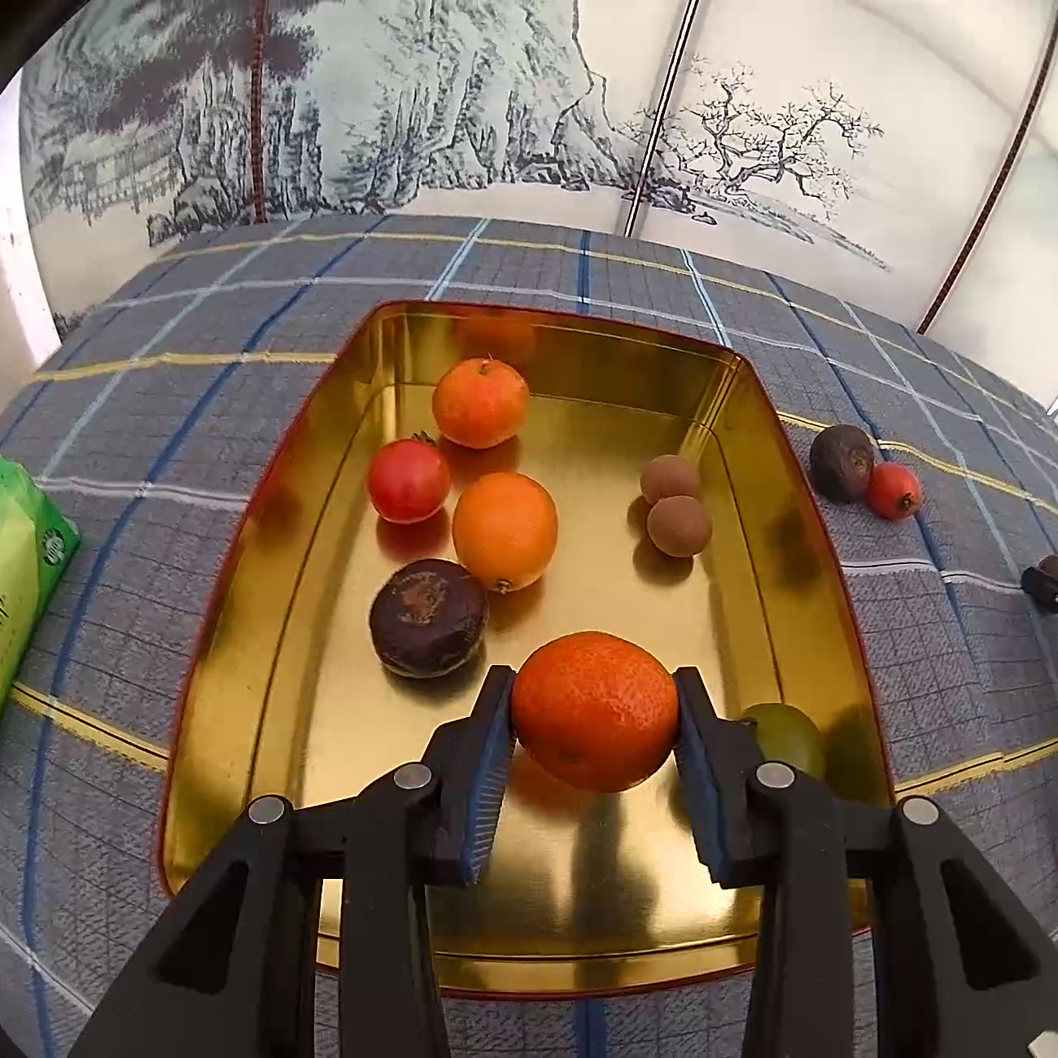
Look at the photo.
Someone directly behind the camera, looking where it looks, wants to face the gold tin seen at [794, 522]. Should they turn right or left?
right
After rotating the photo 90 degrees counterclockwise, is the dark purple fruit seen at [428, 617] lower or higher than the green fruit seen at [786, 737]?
lower
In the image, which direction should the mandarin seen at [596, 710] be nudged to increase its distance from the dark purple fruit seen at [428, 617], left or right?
right
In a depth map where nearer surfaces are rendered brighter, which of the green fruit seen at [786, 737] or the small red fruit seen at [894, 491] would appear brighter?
the green fruit
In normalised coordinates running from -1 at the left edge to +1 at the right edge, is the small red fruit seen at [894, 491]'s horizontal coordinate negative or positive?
positive
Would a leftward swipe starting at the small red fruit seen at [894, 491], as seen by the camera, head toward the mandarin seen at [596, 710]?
yes
